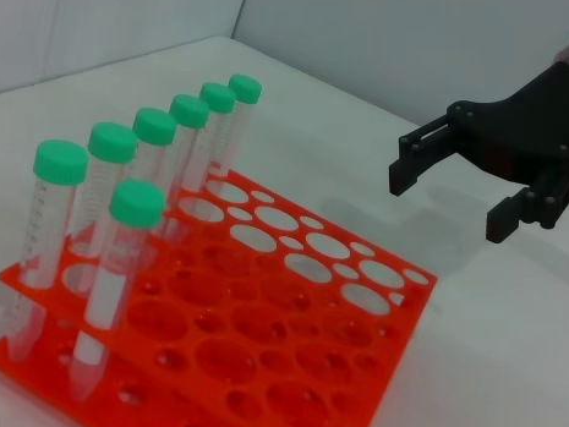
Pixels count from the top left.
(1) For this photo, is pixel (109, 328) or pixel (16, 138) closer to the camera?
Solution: Of pixel (109, 328) and pixel (16, 138), the camera is closer to pixel (109, 328).
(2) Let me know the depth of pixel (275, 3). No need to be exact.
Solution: The distance between the camera and pixel (275, 3) comes out to 0.93 meters.
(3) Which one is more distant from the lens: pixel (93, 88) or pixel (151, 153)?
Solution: Checking pixel (93, 88) against pixel (151, 153), the farther from the camera turns out to be pixel (93, 88).
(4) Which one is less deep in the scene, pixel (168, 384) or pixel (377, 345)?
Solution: Of the two, pixel (168, 384) and pixel (377, 345), the one nearest the camera is pixel (168, 384).
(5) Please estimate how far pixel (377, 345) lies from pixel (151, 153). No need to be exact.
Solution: A string stretched from pixel (377, 345) to pixel (151, 153) would measure 0.15 meters.
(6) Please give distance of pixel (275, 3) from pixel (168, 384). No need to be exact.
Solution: The straight-line distance between pixel (275, 3) and pixel (168, 384) is 0.71 meters.
